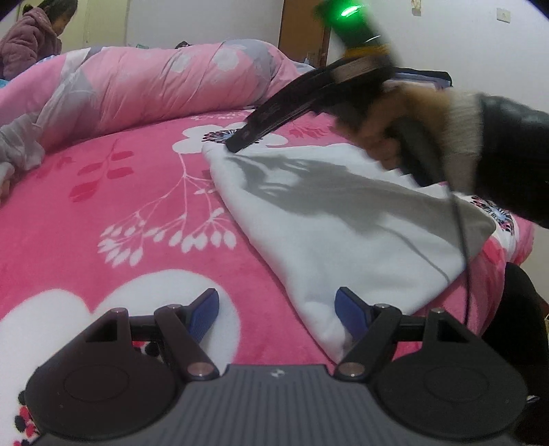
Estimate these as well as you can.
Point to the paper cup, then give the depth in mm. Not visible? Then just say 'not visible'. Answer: not visible
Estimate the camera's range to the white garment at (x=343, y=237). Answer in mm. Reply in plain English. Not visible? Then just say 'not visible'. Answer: From where the picture was taken, the white garment at (x=343, y=237) is about 187 mm away.
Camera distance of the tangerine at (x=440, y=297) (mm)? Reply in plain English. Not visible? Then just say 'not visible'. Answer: not visible
